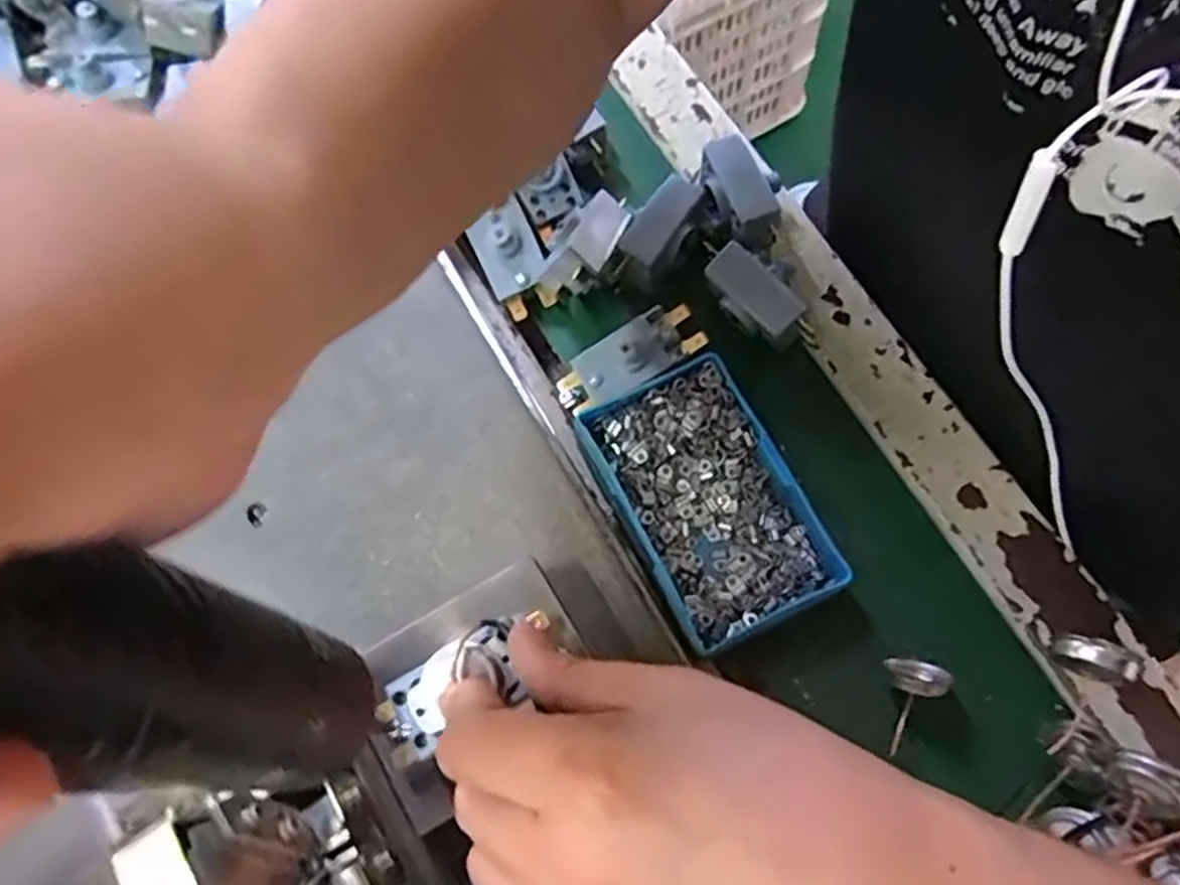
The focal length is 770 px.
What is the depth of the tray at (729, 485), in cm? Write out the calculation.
Edges: (647, 383), (782, 622)
Real size ≈ 11.5 cm
Size in the image = √((782 − 647)² + (622 − 383)²) = 274 px
Depth = focal length × real size / size in the image = 770 × 11.5 / 274 = 32.3 cm
